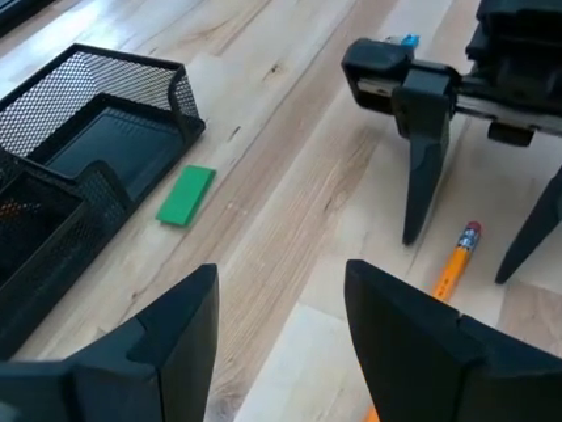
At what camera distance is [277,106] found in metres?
0.310

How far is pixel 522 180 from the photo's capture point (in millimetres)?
254

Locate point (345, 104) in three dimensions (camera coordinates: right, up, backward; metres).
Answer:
(0.045, 0.076, -0.307)

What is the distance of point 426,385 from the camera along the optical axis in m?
0.070

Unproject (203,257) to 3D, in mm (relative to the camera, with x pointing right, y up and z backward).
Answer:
(-44, -26, -235)

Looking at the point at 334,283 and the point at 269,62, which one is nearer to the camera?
the point at 334,283

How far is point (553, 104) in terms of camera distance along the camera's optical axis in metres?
0.206

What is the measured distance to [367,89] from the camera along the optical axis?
0.827ft

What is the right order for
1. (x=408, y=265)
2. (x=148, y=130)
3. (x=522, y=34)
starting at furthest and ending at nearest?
1. (x=148, y=130)
2. (x=408, y=265)
3. (x=522, y=34)

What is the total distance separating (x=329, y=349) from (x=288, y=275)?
0.142 ft

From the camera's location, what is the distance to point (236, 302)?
0.217 meters

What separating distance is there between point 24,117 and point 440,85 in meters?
0.262

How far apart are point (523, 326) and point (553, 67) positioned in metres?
0.117

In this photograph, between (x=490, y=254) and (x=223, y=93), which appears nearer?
(x=490, y=254)

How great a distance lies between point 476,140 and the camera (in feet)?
0.902

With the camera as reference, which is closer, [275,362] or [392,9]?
[275,362]

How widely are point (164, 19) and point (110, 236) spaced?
10.32 inches

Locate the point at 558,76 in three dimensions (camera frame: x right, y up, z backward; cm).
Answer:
(12.2, 6.0, -19.6)

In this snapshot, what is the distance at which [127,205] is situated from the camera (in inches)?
9.79

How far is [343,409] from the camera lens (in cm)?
18.4

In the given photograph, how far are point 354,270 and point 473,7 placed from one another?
35.9 centimetres

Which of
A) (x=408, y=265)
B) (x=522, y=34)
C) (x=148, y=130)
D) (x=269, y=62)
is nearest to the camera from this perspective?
(x=522, y=34)

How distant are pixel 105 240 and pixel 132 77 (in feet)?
0.405
